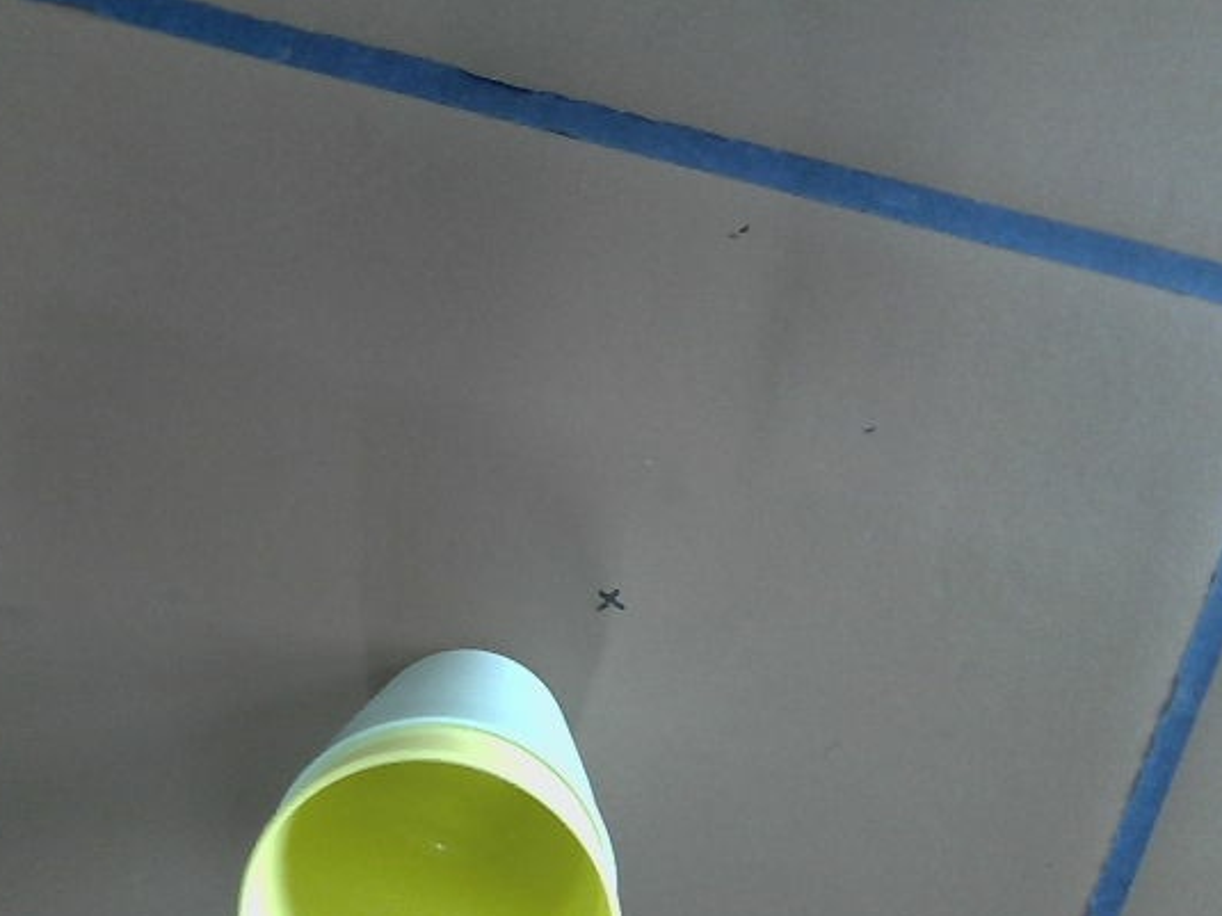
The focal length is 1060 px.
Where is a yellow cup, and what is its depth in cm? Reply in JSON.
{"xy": [430, 908], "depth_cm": 26.2}
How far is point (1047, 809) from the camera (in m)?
0.32
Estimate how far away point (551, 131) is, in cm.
30.0
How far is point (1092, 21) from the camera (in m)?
0.29
